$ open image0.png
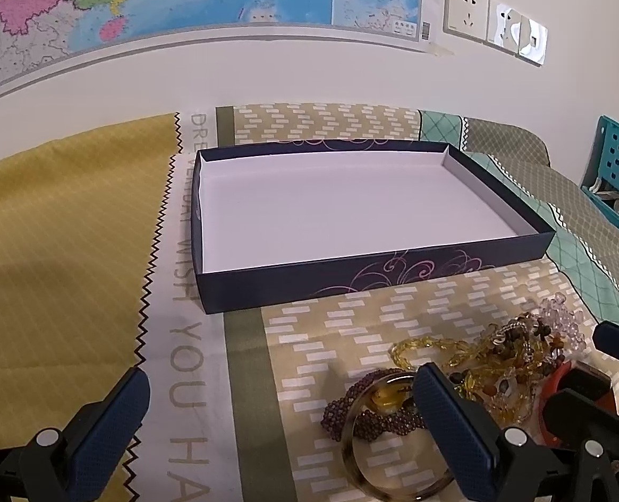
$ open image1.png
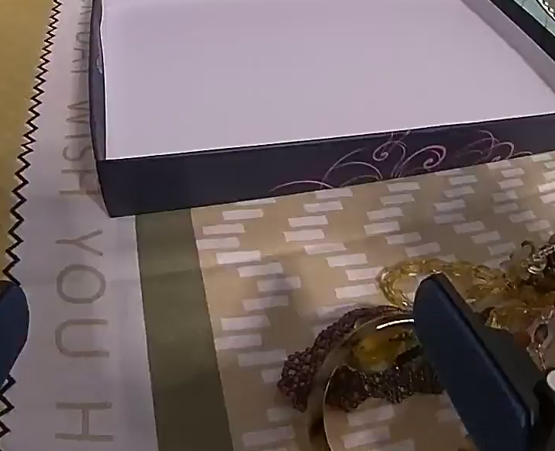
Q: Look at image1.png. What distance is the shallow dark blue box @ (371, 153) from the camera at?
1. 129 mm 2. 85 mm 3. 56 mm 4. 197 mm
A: 4
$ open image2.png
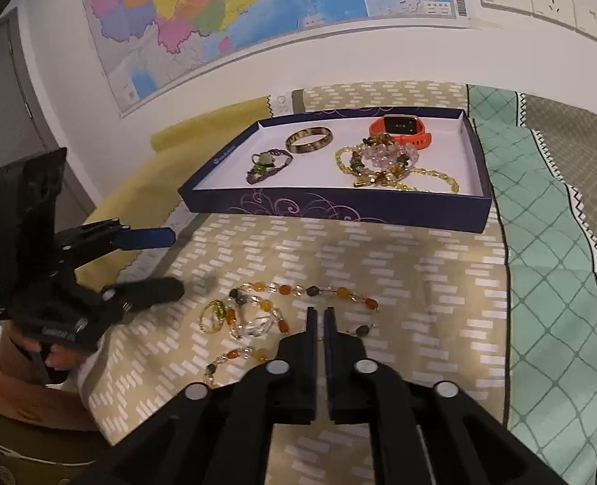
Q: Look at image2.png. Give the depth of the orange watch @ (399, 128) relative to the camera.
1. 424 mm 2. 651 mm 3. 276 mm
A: 3
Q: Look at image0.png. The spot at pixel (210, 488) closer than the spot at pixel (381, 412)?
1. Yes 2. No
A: 1
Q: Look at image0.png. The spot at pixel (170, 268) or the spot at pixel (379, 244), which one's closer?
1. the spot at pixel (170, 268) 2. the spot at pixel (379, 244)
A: 1
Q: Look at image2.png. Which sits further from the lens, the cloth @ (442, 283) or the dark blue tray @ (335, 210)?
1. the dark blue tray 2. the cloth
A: 1
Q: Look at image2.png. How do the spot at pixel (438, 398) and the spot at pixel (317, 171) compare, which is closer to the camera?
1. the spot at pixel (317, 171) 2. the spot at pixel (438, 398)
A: 2
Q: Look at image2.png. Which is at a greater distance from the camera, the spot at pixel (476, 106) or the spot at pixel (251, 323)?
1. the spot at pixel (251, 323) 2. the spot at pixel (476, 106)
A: 2
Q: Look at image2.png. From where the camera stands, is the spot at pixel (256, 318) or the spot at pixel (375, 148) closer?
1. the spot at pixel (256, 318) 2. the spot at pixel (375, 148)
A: 1
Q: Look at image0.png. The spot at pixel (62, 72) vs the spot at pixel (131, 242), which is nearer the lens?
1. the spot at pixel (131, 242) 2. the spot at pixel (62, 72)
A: 1
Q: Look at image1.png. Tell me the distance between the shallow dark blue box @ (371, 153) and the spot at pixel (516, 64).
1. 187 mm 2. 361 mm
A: 1
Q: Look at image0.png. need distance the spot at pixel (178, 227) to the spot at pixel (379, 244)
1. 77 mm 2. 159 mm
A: 2
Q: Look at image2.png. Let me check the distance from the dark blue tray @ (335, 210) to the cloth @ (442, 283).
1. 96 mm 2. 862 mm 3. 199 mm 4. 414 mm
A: 1
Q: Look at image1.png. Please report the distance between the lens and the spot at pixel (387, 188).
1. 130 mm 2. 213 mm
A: 2
